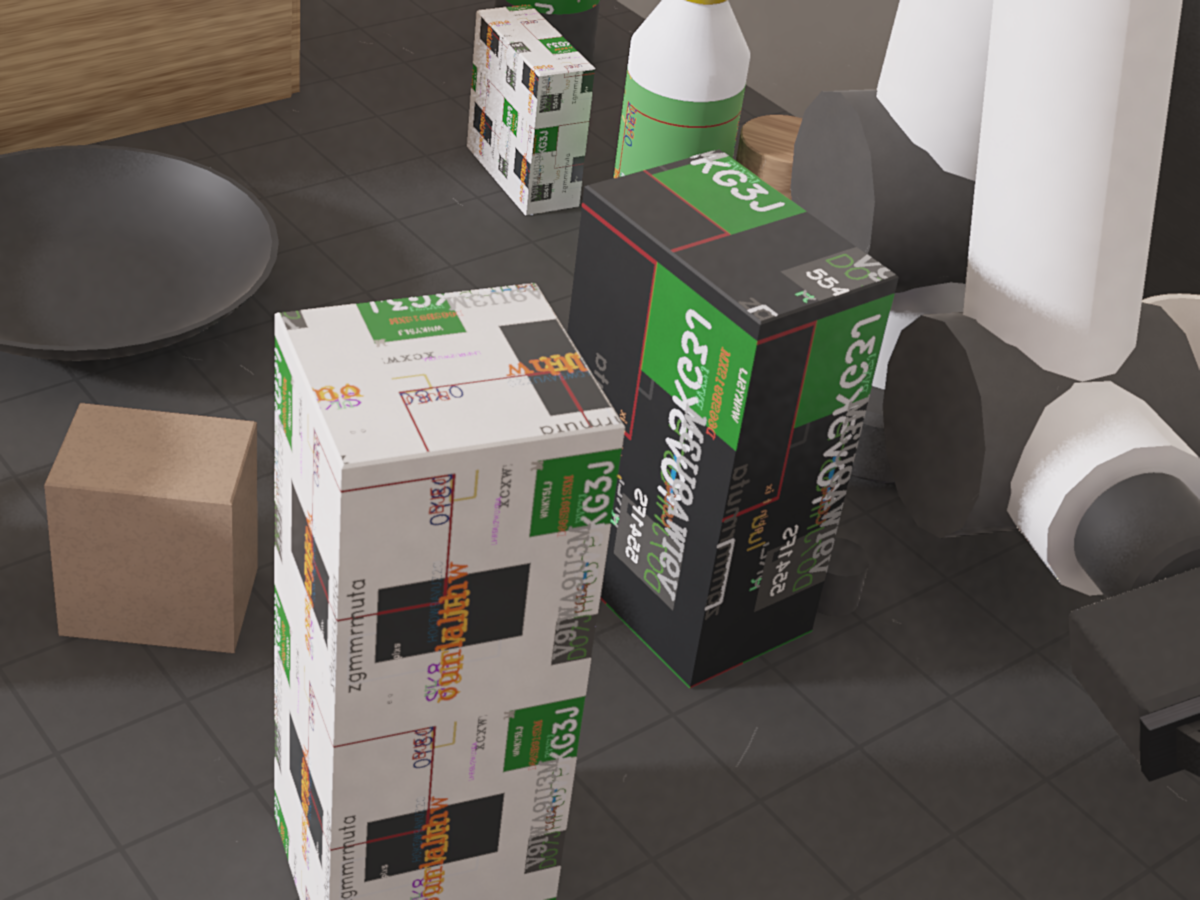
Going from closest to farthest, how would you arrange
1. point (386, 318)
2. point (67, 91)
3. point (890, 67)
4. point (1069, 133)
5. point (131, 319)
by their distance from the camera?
point (386, 318) < point (1069, 133) < point (890, 67) < point (131, 319) < point (67, 91)

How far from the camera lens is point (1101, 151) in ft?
2.071

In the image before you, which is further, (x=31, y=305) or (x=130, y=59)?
(x=130, y=59)

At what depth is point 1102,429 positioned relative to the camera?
0.639m

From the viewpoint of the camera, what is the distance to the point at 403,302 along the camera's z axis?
1.640ft

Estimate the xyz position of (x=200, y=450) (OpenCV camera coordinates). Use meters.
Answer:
(-0.140, 0.000, 0.647)

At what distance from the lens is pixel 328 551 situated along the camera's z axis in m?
0.470

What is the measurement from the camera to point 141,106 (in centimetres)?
95.2

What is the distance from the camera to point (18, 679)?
0.649m

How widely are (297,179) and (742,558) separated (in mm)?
393

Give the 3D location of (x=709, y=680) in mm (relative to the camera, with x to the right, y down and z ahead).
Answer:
(41, 85, 686)

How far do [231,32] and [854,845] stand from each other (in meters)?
0.557

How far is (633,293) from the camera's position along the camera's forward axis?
0.634m

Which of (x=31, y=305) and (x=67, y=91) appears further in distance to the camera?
(x=67, y=91)

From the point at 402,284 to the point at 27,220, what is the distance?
0.177 meters

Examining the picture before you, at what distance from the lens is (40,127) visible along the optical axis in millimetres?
922

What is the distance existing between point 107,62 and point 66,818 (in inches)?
17.94
